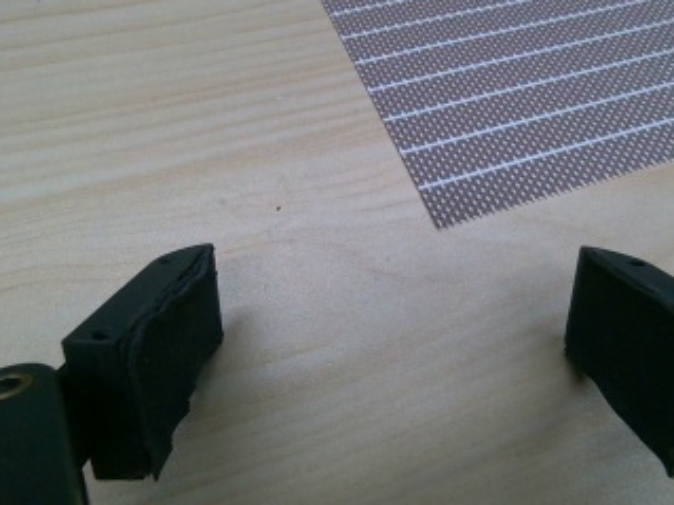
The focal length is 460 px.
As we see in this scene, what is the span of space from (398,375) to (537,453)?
1.22 inches

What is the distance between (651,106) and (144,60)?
0.512 ft

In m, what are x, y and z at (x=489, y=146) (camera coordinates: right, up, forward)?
(0.042, 0.029, 0.125)

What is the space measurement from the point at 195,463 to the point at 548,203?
0.333 feet

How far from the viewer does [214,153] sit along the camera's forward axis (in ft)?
0.419

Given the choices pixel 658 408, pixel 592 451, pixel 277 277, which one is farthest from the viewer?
pixel 277 277

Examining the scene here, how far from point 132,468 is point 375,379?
4.9cm

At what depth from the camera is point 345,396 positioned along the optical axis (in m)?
0.095

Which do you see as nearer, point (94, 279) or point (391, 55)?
point (94, 279)

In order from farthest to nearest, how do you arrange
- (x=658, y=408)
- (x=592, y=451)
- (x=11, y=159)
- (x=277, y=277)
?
(x=11, y=159) > (x=277, y=277) > (x=592, y=451) > (x=658, y=408)

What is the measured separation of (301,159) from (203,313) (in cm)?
5.8

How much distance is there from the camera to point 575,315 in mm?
84

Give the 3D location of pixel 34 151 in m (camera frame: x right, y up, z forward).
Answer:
(-0.084, 0.028, 0.130)

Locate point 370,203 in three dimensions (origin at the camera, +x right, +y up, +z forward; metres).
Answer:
(0.009, 0.012, 0.118)

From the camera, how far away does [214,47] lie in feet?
0.488

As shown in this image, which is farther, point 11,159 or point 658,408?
point 11,159

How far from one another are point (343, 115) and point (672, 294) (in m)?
0.095

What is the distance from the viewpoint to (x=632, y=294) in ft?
0.230

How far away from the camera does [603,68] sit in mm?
139

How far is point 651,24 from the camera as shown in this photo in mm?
149

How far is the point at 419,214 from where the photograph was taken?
0.380 ft

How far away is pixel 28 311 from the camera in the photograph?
107 mm

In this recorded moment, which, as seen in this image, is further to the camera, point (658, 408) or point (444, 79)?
point (444, 79)
